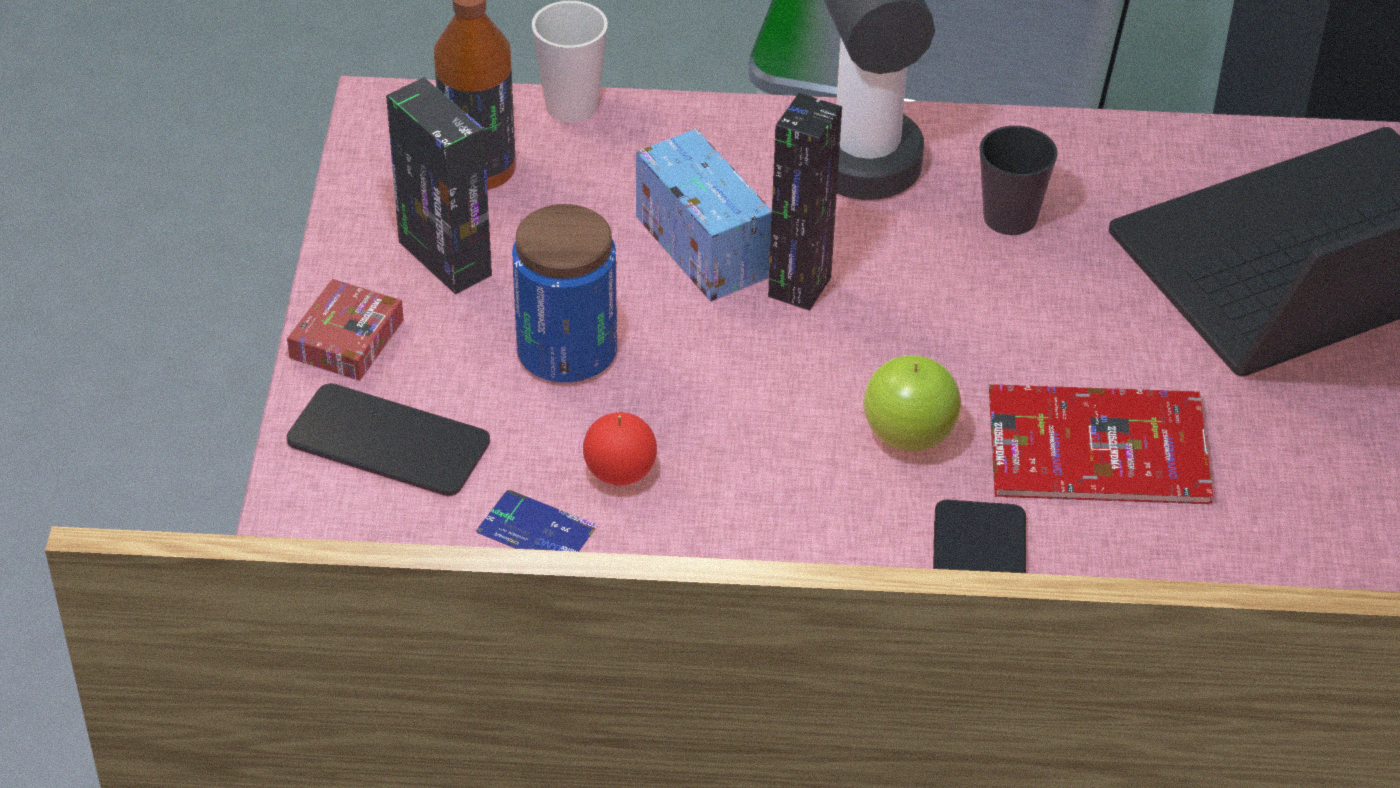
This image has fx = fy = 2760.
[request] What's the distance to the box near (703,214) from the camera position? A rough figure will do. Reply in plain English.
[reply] It's roughly 2.4 m from the lens.
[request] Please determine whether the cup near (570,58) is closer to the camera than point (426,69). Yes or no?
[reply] yes
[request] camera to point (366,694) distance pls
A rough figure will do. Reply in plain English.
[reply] I'd estimate 1.8 m.
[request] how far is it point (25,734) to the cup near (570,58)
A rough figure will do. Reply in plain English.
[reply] Somewhere around 1.2 m.
